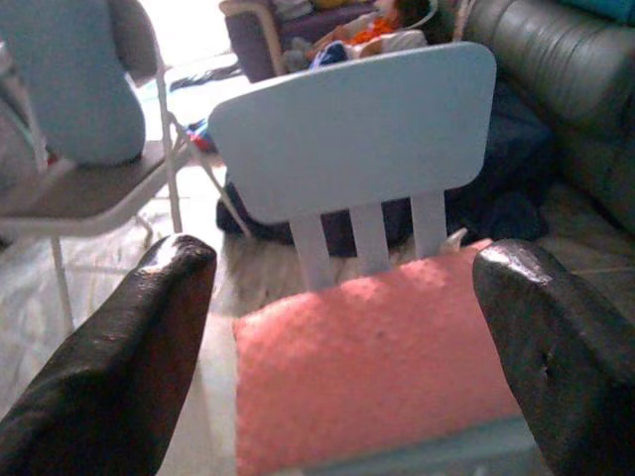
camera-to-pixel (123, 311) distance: 6.7 centimeters
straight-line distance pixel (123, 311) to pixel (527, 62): 126.7 centimeters
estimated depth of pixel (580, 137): 96.2 centimeters
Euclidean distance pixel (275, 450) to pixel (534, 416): 43.5 centimeters
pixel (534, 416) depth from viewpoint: 7.9 centimeters
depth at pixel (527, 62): 108.2 centimeters
